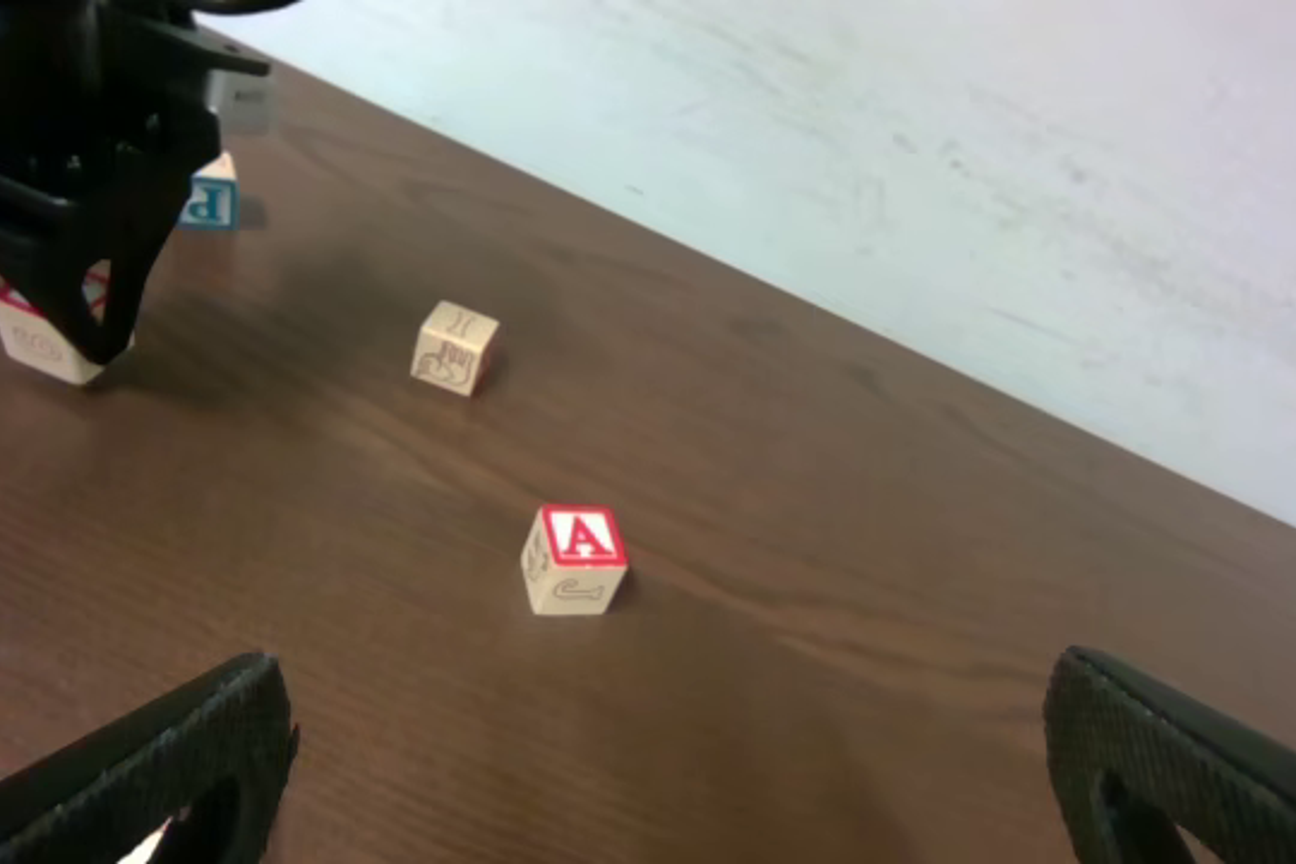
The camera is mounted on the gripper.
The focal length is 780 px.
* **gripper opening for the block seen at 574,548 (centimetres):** 4.2
